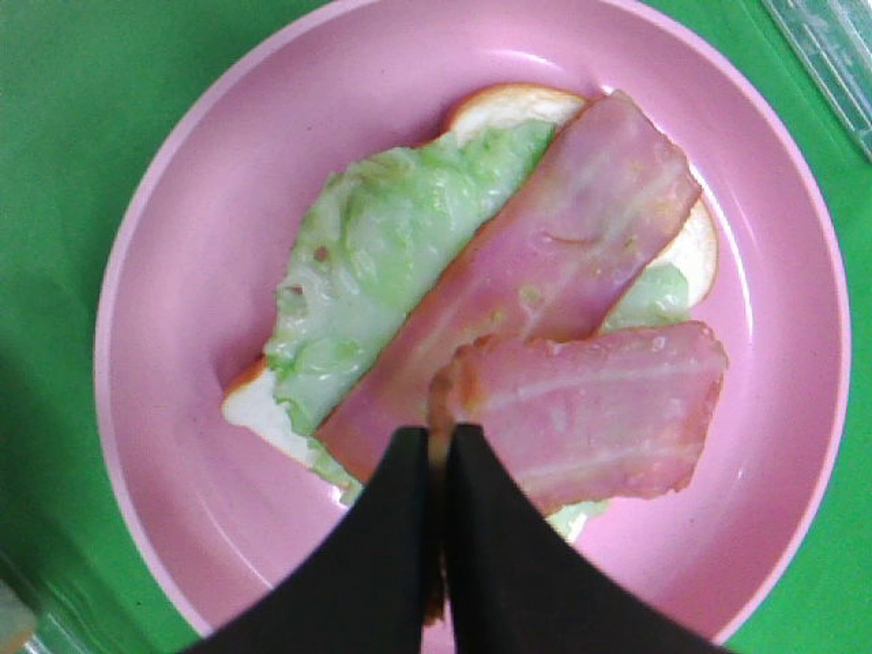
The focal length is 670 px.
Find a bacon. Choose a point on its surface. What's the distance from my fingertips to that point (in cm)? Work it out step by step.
Where the fingertips would meet: at (433, 473), depth ~ 12.1 cm
Bacon: at (609, 194), depth ~ 18.5 cm
Forward = object depth - fingertip depth = 18.5 - 12.1 = 6.4 cm
Right of the fingertips ~ 4.8 cm
Down from the fingertips ~ -6.0 cm
Straight-line distance = sqrt(forward**2 + right**2 + down**2) = sqrt(6.4**2 + 4.8**2 + (-6.0)**2) = 10.0 cm
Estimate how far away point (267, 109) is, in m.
0.18
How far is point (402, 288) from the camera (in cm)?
17.8
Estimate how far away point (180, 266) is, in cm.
18.2
